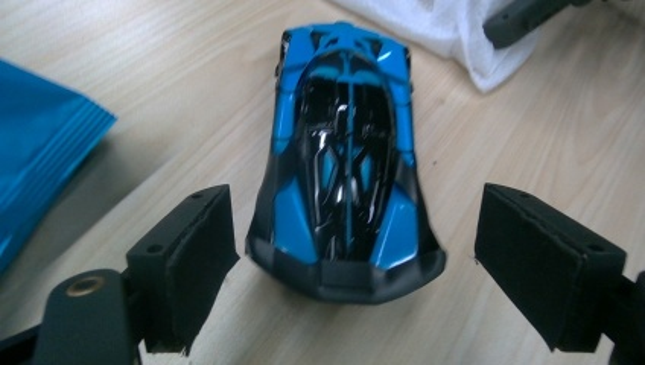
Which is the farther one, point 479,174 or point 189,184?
point 479,174

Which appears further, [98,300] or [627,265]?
[627,265]

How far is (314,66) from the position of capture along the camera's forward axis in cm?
15.2

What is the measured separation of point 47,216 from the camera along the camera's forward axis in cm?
13.7

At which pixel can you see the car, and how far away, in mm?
[343,152], 129 mm

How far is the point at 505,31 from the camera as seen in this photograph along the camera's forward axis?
7.67 inches

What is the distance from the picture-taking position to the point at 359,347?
0.424 ft

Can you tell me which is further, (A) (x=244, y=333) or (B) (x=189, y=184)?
(B) (x=189, y=184)

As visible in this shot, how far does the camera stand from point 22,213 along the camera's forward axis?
113mm

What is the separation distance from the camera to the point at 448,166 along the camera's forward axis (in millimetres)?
172

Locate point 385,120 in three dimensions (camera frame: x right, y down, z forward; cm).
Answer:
(2.7, -2.6, 14.0)

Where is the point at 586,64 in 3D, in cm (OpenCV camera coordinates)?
(17.8, -8.0, 22.1)

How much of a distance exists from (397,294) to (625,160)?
0.571 ft

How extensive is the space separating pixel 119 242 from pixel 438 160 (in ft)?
0.51

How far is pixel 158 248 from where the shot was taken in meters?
0.06

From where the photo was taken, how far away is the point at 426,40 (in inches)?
8.18

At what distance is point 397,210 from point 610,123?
17.1 cm

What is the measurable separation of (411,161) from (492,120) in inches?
3.27
